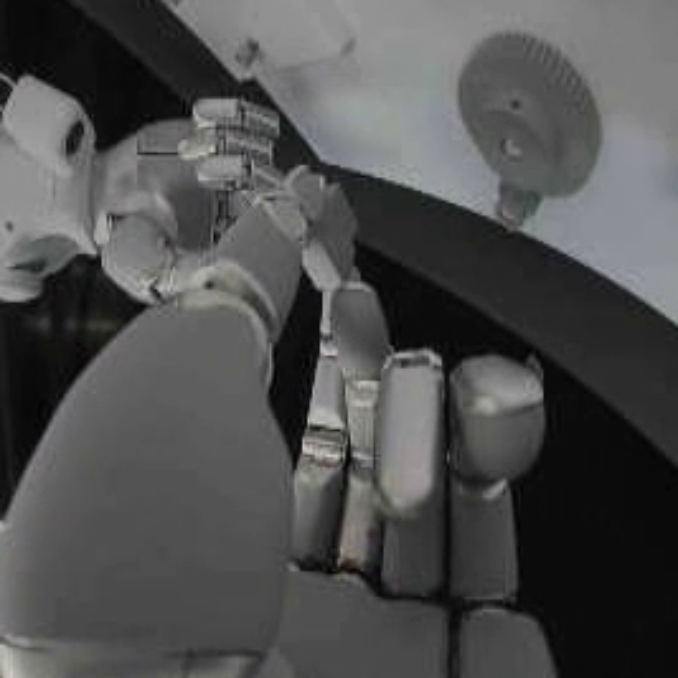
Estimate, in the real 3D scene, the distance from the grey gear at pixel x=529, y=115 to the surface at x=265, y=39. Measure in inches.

Approx. 7 inches.

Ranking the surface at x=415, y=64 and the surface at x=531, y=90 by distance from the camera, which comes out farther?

The surface at x=415, y=64.

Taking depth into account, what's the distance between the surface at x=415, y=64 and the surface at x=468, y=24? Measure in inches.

Approx. 2 inches.

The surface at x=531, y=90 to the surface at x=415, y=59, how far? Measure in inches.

Approx. 3 inches.

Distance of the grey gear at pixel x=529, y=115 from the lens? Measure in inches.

Approx. 5 inches.

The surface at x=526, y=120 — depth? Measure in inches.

Approx. 5 inches.

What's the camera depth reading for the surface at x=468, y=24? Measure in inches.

Approx. 5 inches.

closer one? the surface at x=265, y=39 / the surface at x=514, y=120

The surface at x=514, y=120.

